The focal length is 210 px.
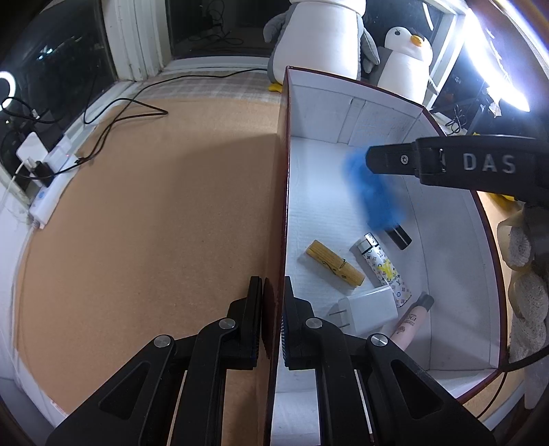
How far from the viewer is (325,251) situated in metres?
0.183

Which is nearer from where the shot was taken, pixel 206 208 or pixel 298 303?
pixel 298 303

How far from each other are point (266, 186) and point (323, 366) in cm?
19.5

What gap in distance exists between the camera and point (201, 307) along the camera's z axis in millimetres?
165

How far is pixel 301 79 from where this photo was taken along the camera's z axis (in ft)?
0.630

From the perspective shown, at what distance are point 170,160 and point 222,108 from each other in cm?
13.3

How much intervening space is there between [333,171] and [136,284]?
25.2cm

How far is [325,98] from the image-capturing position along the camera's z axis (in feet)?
0.700

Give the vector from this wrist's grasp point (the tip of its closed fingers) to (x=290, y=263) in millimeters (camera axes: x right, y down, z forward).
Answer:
(18, -3, 58)

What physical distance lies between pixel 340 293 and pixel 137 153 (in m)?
0.309

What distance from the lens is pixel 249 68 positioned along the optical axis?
1.269 feet

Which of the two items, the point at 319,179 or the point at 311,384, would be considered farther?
the point at 319,179

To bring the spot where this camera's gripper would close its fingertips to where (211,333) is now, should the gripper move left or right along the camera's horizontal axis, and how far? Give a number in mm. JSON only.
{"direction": "left", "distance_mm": 22}

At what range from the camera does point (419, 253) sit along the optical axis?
0.203 meters

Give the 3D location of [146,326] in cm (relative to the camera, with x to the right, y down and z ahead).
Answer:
(-11.2, 8.8, 15.1)

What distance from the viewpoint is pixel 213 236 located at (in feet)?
0.644

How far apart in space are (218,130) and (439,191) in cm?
29.4

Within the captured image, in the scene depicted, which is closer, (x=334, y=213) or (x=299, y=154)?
(x=334, y=213)

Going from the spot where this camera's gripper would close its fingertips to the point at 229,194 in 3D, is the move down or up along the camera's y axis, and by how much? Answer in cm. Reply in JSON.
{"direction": "up", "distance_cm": 7.0}

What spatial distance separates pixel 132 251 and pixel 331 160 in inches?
10.07

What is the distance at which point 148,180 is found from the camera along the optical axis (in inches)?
8.74

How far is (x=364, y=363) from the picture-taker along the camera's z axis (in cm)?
6.2

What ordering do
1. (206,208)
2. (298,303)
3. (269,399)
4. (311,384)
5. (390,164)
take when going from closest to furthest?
1. (269,399)
2. (298,303)
3. (390,164)
4. (311,384)
5. (206,208)

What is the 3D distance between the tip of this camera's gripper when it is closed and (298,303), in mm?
40

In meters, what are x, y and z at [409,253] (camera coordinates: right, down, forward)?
(0.159, 0.028, 0.203)

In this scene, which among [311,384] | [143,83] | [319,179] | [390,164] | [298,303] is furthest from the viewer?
[143,83]

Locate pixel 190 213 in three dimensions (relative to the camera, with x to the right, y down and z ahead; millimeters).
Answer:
(-82, -15, 206)
